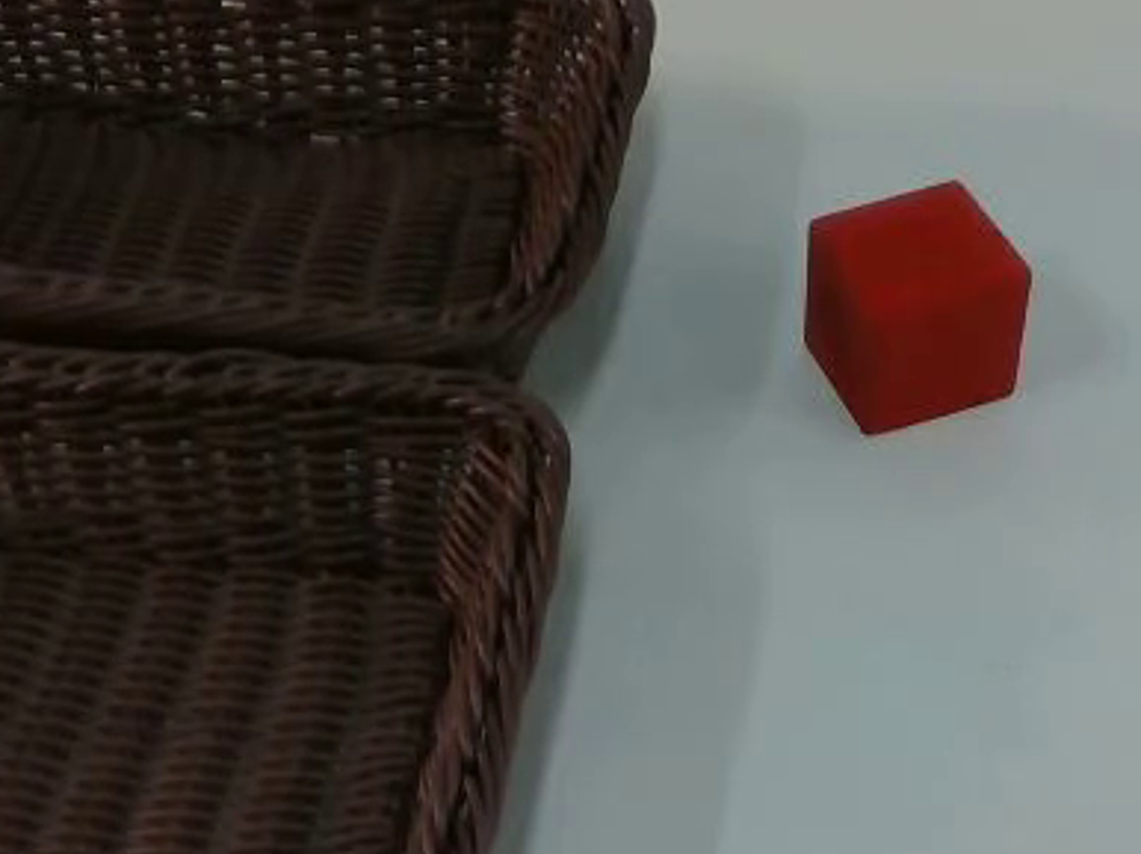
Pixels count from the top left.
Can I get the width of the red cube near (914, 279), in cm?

7.1

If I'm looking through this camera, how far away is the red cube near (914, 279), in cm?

51.4

